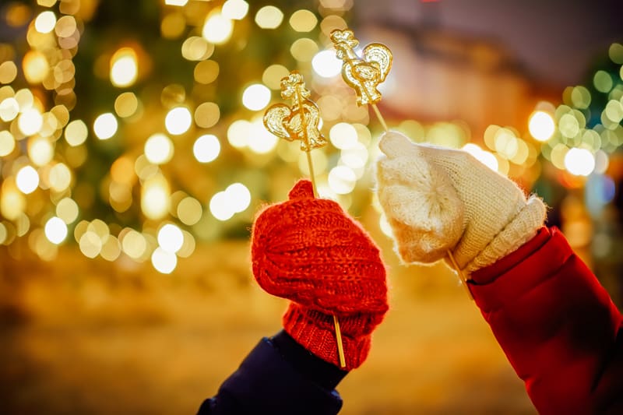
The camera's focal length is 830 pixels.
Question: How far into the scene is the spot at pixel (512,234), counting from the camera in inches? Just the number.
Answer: 23.2

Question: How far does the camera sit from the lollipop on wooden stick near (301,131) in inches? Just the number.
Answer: 25.9

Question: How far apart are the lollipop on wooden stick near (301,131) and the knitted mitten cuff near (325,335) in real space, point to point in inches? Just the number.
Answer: 6.4

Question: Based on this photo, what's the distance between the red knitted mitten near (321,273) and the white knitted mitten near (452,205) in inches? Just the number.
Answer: 4.3

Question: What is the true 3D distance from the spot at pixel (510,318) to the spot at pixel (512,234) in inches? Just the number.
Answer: 2.3

